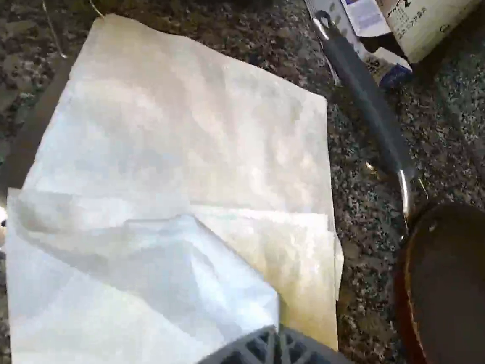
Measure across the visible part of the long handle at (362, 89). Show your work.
Physical size ≈ 15.9 cm
Edges: (325, 12), (409, 186)
Size in pixels = sqrt((409 - 325)^2 + (186 - 12)^2) = 193 px
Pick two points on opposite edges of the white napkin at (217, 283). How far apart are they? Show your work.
Physical size ≈ 16.7 cm
Edges: (8, 287), (339, 281)
Size in pixels = sqrt((339 - 8)^2 + (287 - 281)^2) = 331 px
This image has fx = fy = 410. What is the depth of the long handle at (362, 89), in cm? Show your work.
Distance from the camera = focal length * physical size / size in pixels = 410 * 15.9 / 193 = 33.8 cm
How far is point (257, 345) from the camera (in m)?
0.11
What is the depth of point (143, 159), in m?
0.21
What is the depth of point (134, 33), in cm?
25.0
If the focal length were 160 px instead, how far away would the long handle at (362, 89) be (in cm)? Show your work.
Distance from the camera = focal length * physical size / size in pixels = 160 * 15.9 / 193 = 13.2 cm
